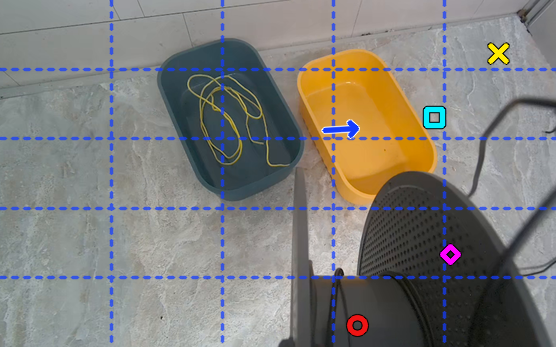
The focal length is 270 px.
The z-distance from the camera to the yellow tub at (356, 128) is 19.1 inches.
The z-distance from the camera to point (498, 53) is 23.0 inches.
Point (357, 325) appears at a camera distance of 4.5 inches.
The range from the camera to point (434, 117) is 20.1 inches.
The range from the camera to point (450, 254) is 4.0 inches.
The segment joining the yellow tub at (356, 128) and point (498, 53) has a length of 15.6 inches.
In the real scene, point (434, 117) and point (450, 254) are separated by 19.3 inches, point to point.
